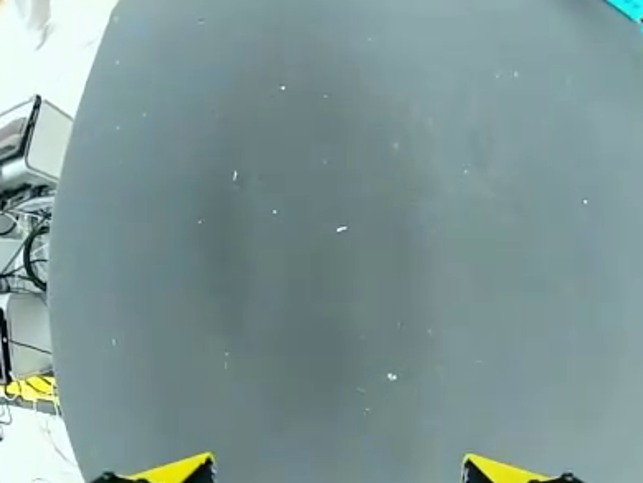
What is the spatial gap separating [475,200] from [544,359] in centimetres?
12.8

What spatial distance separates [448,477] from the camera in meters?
0.192

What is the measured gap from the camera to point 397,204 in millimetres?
218

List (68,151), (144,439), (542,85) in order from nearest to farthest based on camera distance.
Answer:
1. (144,439)
2. (68,151)
3. (542,85)

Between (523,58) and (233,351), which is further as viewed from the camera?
(523,58)

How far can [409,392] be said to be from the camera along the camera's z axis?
0.201 metres

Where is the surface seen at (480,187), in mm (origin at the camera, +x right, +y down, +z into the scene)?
(109, -42, 224)

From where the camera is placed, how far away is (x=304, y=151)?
221 millimetres

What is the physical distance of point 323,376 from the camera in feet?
0.656

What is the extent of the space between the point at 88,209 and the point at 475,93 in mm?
295

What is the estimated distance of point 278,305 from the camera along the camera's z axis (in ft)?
0.673

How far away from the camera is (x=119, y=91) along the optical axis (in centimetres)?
22.5

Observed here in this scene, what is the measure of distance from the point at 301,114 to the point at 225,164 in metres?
0.060

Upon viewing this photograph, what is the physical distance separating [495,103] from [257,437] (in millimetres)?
299

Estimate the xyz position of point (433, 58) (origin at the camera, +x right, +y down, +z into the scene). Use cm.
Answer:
(8.4, -15.0, 23.9)

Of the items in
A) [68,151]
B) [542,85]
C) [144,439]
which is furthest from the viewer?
[542,85]

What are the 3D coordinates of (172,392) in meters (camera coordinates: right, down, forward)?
(-0.098, 0.092, 0.194)

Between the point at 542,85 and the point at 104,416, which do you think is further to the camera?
the point at 542,85

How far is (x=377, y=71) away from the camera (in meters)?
0.233

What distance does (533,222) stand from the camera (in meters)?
0.223

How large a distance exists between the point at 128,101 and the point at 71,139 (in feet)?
0.180

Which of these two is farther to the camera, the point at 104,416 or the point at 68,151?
the point at 68,151

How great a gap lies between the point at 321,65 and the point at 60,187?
0.697 ft
